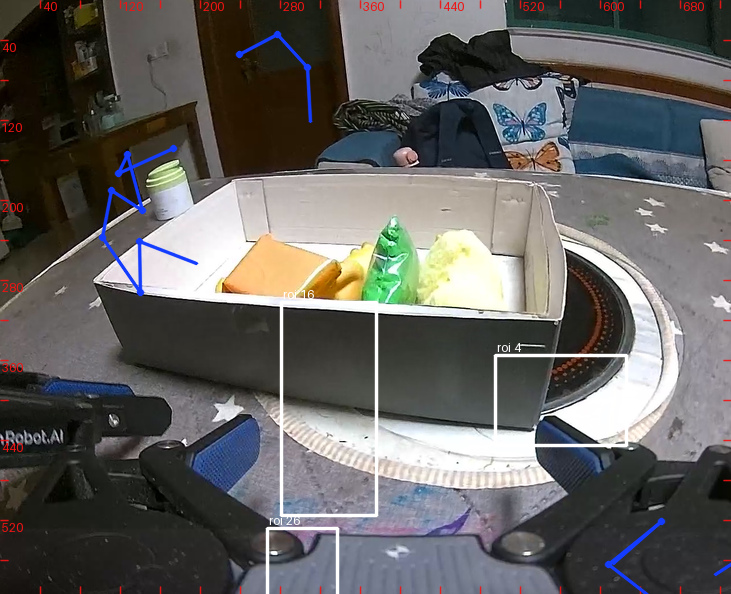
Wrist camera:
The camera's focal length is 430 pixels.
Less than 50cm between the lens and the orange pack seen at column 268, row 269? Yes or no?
Yes
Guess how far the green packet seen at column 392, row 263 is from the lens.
22.3cm
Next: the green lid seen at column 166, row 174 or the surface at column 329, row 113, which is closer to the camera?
The green lid seen at column 166, row 174
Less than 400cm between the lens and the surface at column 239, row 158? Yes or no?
Yes
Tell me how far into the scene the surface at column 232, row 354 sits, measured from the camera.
23.1cm
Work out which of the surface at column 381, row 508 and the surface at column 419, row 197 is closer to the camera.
The surface at column 381, row 508
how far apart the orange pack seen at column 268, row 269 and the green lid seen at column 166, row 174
42.9cm
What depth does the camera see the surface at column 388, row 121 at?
149.0cm
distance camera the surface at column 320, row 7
189.1cm
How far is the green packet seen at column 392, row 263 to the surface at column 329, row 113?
223.2cm
